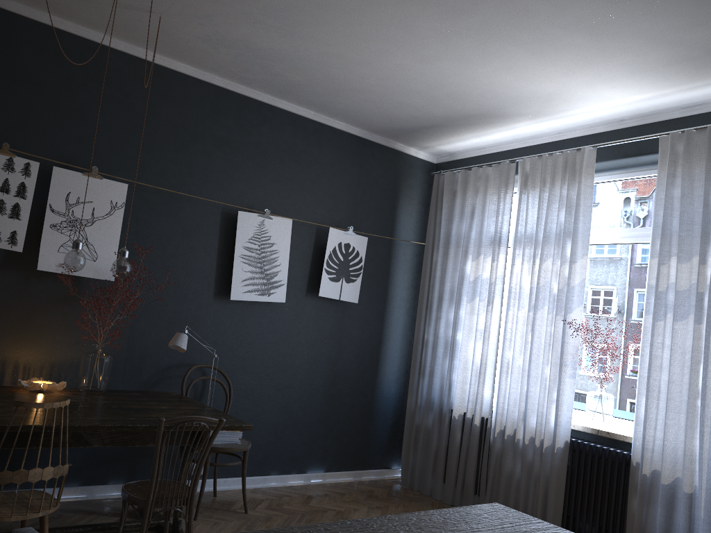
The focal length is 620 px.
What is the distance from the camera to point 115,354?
4106 mm

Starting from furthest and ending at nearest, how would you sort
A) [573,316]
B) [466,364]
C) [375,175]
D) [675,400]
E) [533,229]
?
1. [375,175]
2. [466,364]
3. [533,229]
4. [573,316]
5. [675,400]

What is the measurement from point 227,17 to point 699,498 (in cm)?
381

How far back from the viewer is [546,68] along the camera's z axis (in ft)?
12.2

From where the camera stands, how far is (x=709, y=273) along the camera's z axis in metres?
3.60

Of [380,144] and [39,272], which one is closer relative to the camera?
[39,272]

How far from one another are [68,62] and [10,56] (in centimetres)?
32

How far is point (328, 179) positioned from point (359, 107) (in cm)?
67

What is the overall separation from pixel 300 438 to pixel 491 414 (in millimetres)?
1532

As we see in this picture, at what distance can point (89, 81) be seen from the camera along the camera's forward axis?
399 cm

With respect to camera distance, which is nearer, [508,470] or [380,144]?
[508,470]

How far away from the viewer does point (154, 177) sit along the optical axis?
13.9ft

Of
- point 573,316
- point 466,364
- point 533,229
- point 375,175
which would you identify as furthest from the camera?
point 375,175

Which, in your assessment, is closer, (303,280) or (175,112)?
(175,112)

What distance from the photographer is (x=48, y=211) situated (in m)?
3.77

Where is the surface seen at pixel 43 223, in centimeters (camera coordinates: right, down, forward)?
(-194, -33, 383)

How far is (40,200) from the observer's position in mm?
3823

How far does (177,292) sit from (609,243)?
316 centimetres

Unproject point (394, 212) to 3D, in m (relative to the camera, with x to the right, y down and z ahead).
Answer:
(0.35, -0.58, 5.57)

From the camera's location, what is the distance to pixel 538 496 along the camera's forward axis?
4.22m

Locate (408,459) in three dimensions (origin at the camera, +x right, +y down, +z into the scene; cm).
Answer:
(46, 158, 531)

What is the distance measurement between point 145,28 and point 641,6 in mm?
2840

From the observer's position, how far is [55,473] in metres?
2.66
